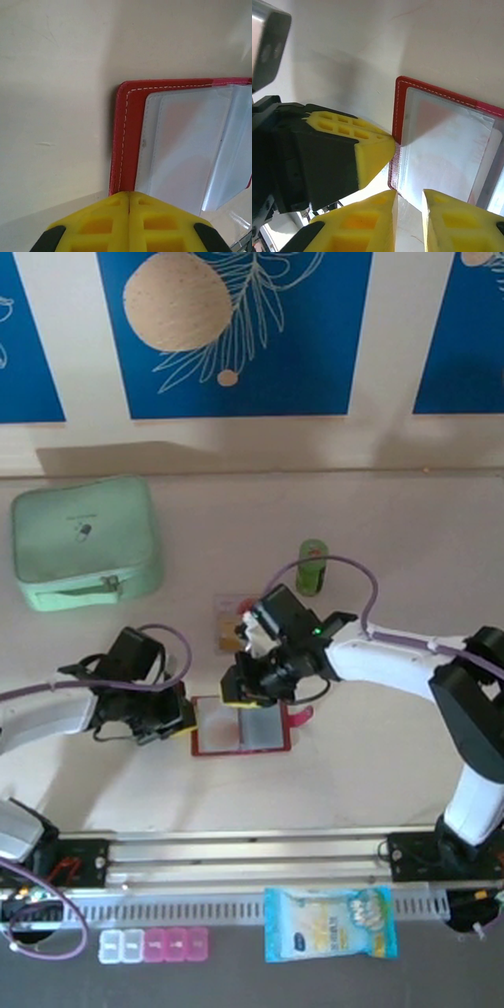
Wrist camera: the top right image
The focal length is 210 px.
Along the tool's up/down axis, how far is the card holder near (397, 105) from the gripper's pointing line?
0.7 in up.
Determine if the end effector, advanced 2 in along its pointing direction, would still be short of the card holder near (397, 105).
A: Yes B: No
A: Yes
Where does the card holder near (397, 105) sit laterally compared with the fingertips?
0.4 in left.
